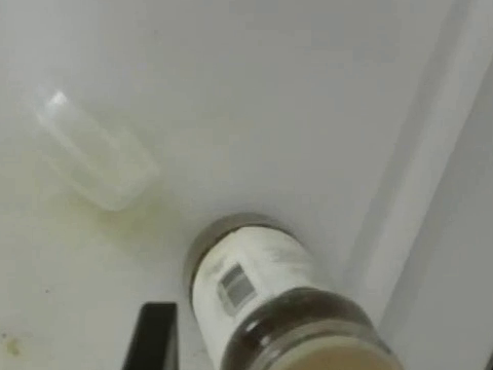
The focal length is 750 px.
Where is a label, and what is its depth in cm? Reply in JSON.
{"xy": [258, 263], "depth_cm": 21.1}
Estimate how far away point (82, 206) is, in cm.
25.7
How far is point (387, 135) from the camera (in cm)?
26.6
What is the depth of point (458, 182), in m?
0.316
